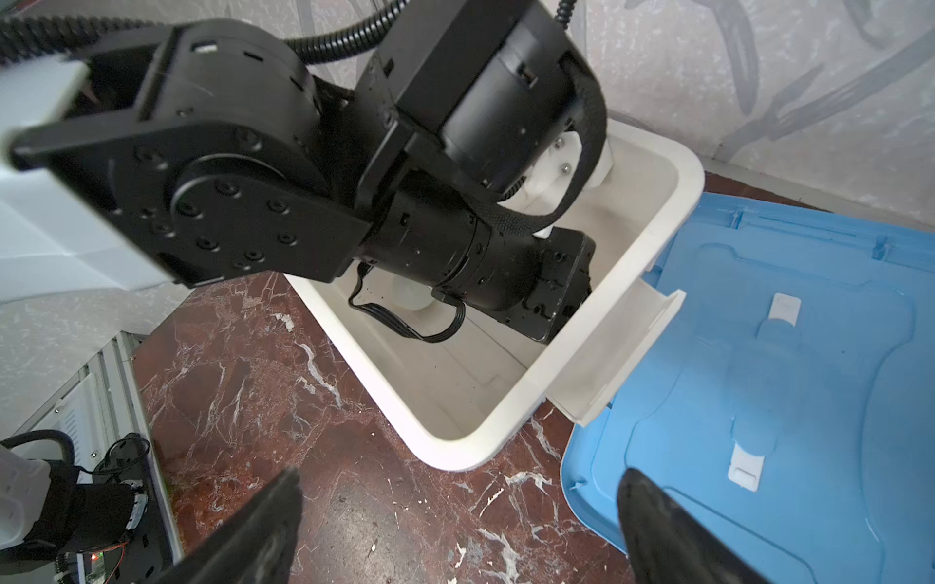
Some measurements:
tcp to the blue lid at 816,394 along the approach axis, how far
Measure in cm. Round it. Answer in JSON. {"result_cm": 14}
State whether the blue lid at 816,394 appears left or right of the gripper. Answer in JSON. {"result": "right"}
